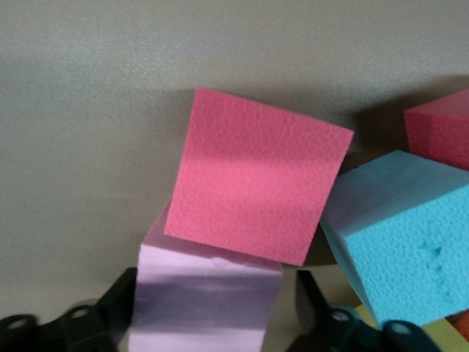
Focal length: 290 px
Describe the move, relative to the hand, that would put the fingertips at the light blue block located at [399, 227].
Answer:
Right by 76mm; up by 47mm; back by 46mm.
how far is the pink block located at [256, 180] off the gripper centerline, left or right?
Answer:
Right by 18mm.
wrist camera vertical offset from the gripper's centerline to the pink block located at [256, 180]
Answer:
Up by 67mm.
